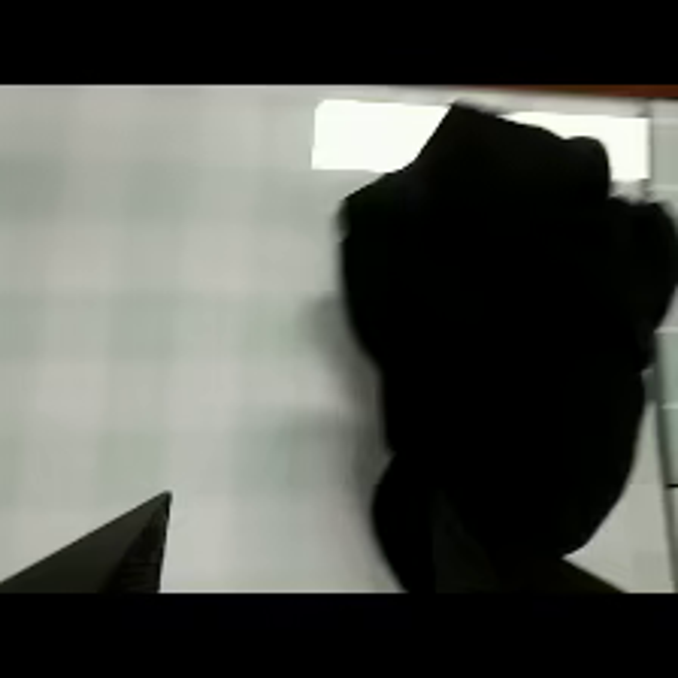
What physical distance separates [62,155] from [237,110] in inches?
4.46

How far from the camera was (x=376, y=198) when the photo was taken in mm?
432

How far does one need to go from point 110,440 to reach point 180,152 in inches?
7.25

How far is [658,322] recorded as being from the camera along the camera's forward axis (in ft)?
1.422

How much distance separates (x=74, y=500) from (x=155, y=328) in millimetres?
110

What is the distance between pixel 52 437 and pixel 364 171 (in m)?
0.255

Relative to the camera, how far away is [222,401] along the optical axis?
412mm

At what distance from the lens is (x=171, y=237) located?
0.426 metres

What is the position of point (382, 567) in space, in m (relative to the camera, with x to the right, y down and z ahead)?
(0.051, 0.111, 0.401)

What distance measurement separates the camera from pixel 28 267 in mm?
415

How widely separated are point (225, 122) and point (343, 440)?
21.5cm

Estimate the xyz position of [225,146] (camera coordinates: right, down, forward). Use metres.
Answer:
(-0.044, -0.146, 0.439)

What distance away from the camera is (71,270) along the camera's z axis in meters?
0.417

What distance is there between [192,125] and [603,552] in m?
0.364

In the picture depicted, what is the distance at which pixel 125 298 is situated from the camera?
417mm

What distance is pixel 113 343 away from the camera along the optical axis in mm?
411

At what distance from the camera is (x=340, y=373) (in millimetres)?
422

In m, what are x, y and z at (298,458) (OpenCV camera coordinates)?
(0.002, 0.048, 0.409)
